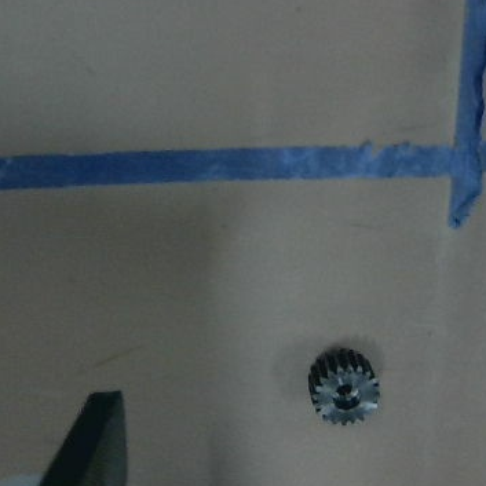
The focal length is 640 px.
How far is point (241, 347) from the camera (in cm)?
20.3
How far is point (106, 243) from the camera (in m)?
0.19
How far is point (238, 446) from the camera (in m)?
0.21
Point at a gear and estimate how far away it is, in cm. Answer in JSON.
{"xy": [342, 382], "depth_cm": 20.4}
